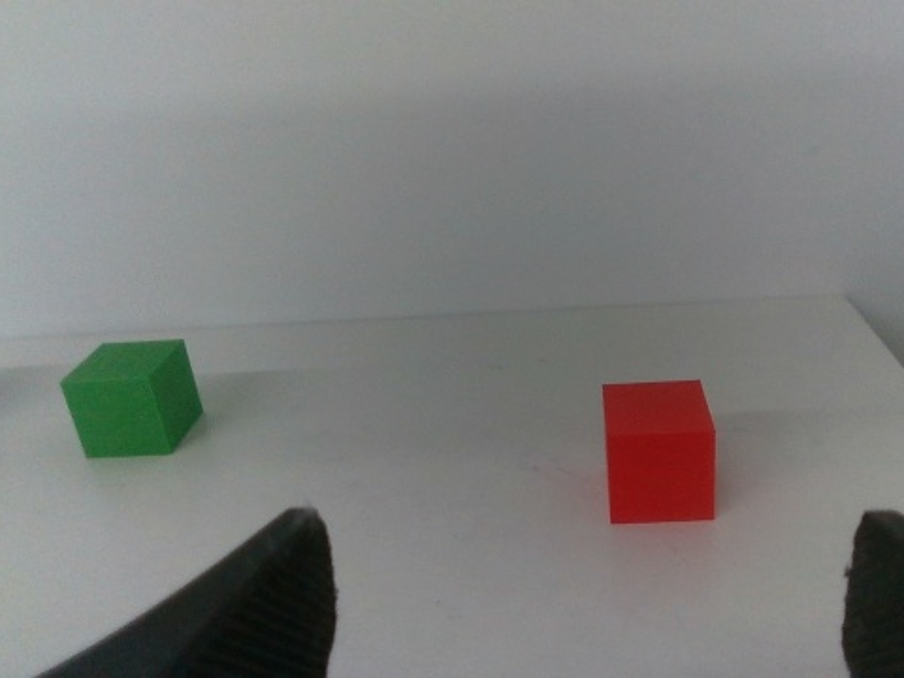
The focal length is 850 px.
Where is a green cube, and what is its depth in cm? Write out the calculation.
Pixel: (129, 388)
Edge pixels: (117, 344), (147, 455)
Span in the image = √((147 − 117)² + (455 − 344)²) = 115 px
Actual span ≈ 7.0 cm
Depth = focal length × actual span / span in the image = 850 × 7.0 / 115 = 51.7 cm
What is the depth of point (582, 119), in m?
0.603
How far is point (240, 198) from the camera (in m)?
0.629
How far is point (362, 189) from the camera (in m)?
0.625
